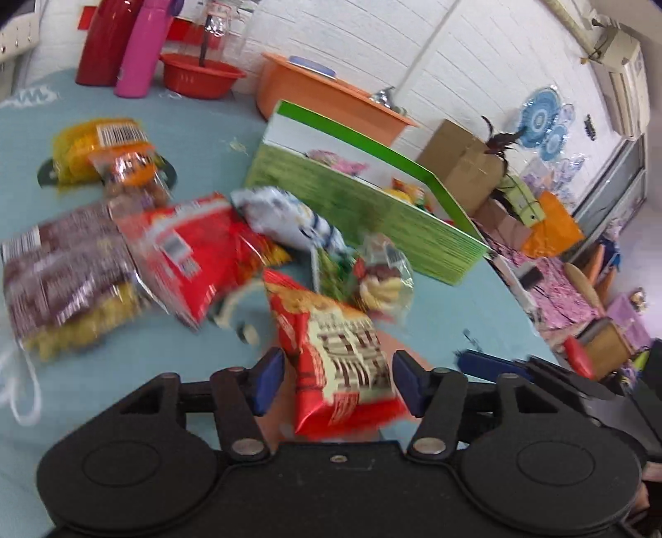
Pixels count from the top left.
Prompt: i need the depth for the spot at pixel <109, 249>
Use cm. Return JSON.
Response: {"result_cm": 12.4}

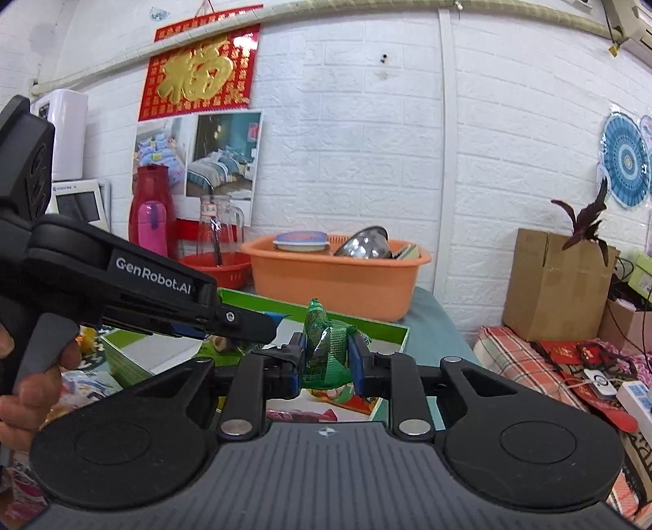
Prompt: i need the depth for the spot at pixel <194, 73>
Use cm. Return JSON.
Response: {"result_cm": 63.7}

